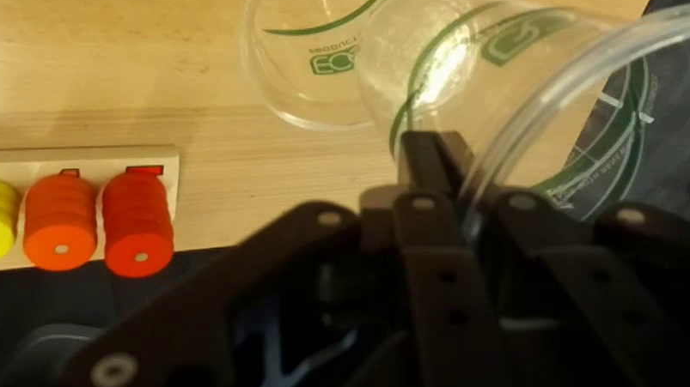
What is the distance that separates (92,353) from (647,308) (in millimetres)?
77

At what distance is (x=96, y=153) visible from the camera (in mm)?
359

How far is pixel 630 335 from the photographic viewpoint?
85 millimetres

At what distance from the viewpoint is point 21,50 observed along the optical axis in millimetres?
310

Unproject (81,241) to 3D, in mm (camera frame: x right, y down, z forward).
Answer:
(-142, 26, 337)

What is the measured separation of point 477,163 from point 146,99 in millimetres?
259

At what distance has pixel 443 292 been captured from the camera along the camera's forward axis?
9.3cm

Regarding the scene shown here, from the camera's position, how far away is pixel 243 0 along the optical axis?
330 millimetres

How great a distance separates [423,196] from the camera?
0.423 feet

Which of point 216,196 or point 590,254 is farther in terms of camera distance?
point 216,196

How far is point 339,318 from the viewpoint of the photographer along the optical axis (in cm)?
12.1

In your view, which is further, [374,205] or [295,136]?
[295,136]

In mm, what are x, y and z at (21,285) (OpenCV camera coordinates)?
(-626, 178, 1214)

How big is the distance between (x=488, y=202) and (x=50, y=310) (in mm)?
1185

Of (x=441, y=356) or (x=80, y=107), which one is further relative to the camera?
(x=80, y=107)

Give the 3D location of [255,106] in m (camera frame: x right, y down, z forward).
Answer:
(-0.055, -0.053, 0.380)

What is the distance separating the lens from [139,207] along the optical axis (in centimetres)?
34.8

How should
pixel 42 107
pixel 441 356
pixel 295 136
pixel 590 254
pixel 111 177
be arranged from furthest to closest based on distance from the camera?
pixel 295 136 → pixel 111 177 → pixel 42 107 → pixel 590 254 → pixel 441 356

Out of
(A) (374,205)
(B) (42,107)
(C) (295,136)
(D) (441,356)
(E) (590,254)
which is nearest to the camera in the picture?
(D) (441,356)

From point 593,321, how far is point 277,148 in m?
0.333

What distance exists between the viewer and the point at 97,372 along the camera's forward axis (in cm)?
8.3

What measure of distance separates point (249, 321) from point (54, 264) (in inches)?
11.11

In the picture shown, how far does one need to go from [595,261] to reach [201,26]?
10.93 inches
